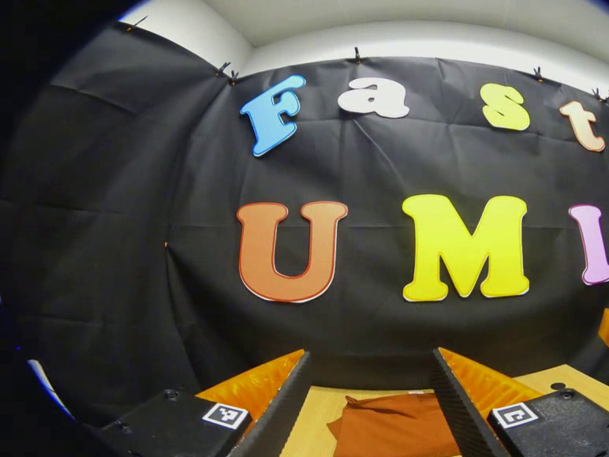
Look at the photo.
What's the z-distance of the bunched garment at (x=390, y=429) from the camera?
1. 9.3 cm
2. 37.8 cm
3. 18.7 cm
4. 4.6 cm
2.
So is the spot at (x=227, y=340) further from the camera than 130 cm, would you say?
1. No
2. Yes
1.
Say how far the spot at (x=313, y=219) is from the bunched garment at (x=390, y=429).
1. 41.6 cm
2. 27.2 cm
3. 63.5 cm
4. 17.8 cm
3.
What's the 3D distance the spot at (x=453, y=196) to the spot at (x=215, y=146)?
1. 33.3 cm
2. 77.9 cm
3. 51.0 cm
2.
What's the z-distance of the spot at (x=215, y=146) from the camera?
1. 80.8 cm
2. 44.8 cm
1.
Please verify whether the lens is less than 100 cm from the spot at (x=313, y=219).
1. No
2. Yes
2.
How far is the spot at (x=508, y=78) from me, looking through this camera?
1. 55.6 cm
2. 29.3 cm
1.
